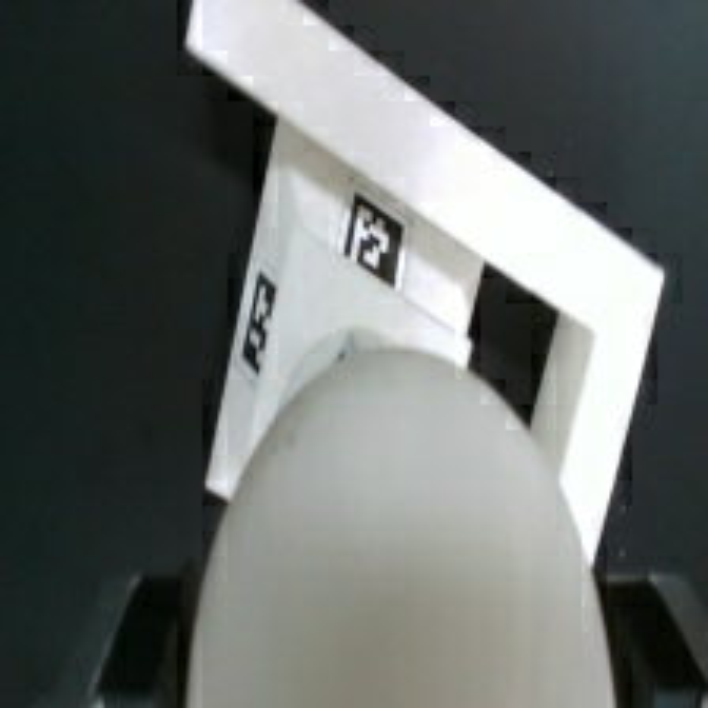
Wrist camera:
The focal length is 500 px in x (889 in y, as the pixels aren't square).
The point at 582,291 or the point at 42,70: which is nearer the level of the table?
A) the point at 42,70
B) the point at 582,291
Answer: A
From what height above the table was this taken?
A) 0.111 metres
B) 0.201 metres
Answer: B
